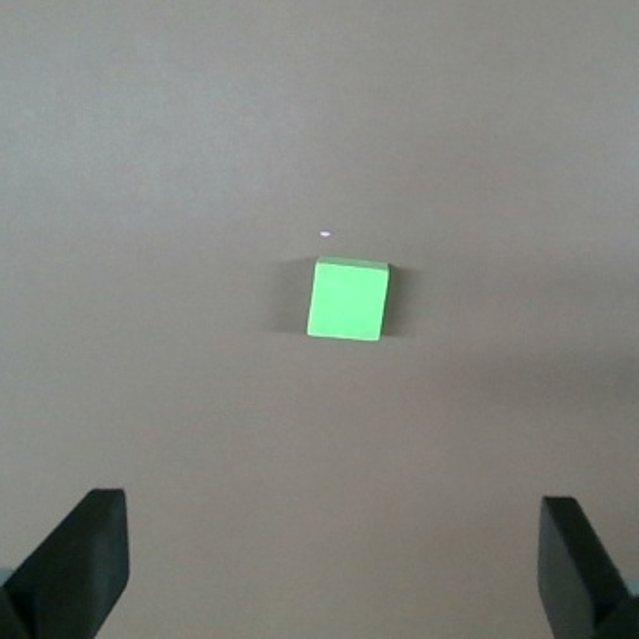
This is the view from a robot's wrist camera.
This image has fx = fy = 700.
* **claw tip to the green cube distance:** 412 mm
